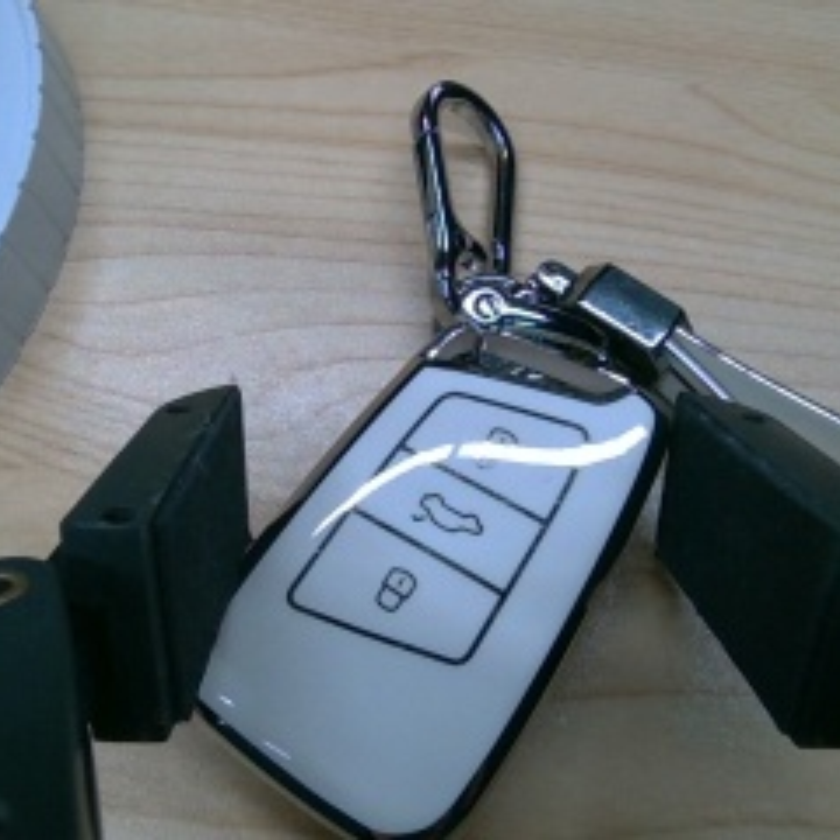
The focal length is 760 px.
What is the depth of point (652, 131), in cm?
13.8
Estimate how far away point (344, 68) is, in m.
0.146
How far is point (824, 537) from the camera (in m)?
0.064
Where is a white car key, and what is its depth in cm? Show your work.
Pixel: (435, 554)
Endpoints: (349, 439), (621, 541)
Apparent size = √((621 − 349)² + (541 − 439)²) = 290 px
Physical size ≈ 3.6 cm
Distance from the camera = focal length × physical size / apparent size = 760 × 3.6 / 290 = 9.4 cm
